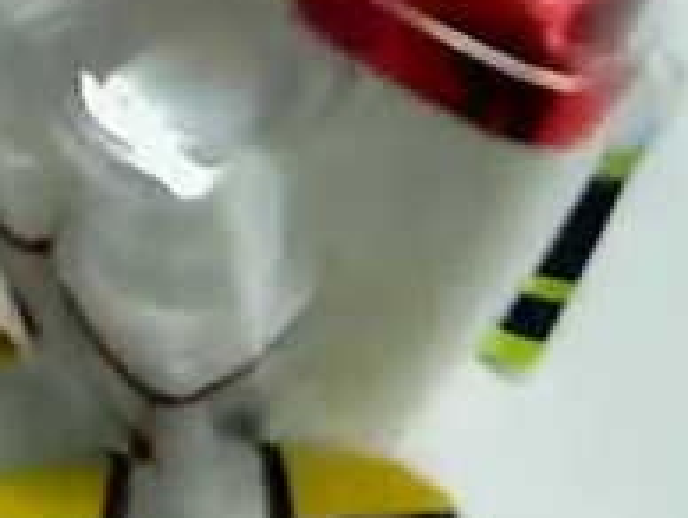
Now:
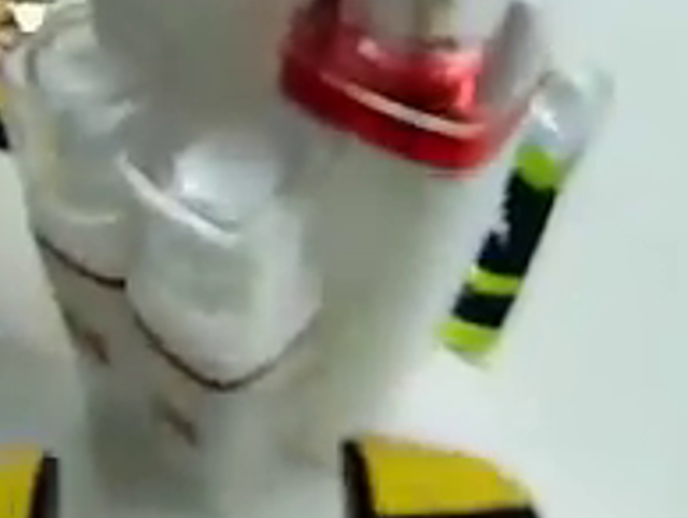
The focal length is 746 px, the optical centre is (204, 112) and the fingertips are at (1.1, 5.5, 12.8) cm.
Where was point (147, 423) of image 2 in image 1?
[97, 432]
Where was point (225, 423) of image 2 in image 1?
[182, 447]
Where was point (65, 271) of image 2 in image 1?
[4, 228]
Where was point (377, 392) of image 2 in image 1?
[392, 412]
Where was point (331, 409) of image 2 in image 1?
[330, 431]
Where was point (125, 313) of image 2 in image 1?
[55, 290]
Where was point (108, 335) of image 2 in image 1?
[40, 314]
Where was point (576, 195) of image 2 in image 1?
[639, 193]
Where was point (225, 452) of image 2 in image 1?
[185, 483]
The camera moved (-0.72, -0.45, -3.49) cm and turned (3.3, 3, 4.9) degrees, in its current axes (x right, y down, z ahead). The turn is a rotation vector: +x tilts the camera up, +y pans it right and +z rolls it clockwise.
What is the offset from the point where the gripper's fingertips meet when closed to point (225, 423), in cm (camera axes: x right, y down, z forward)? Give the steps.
Same point in image 1: (182, 447)
Lens distortion: noticeable, but triangulation still works here
With the camera's turn undone = (182, 447) rotated by (-3.3, -3, -4.9) degrees = (173, 503)
Disparity in y = 503 - 423 = 80 px
Pixels from centre = 503 - 112 = 391 px
Depth = (focal length × move down - pixels from centre × move ahead) / disparity = (746 × (-0.45) - 391 × (-3.49)) / 80 = (-335.7 - (-1364.59)) / 80 = 1028.89 / 80 = 12.9 cm
Right of the camera ≈ 0.4 cm
Down from the camera ≈ 5.7 cm
From the fingertips = (right, down, depth) - fingertips = (0.4, 5.7, 12.9) - (1.1, 5.5, 12.8) = (-0.7, 0.2, 0.1) cm
Would closing now pinch that exact spot? yes
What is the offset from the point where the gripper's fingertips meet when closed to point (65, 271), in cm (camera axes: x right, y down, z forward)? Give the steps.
Same point in image 1: (4, 228)
Lens distortion: small
With the camera's turn undone = (4, 228) rotated by (-3.3, -3, -4.9) degrees = (-28, 293)
Disparity in x = -28 - 65 = -93 px
Pixels from centre = -28 - 204 = -232 px
Depth = (focal length × move right - pixels from centre × move ahead) / disparity = (746 × (-0.72) - (-232) × (-3.49)) / (-93) = (-537.12 - 809.68) / (-93) = -1346.8 / (-93) = 14.5 cm
Right of the camera = (x - centre x) × depth / focal length = (65 - 204) × 14.5 / 746 = -2.7 cm
Down from the camera = (y - centre y) × depth / focal length = (271 - 112) × 14.5 / 746 = 3.1 cm
From the fingertips = (right, down, depth) - fingertips = (-2.7, 3.1, 14.5) - (1.1, 5.5, 12.8) = (-3.8, -2.4, 1.7) cm
Would closing now pinch that exact spot? no
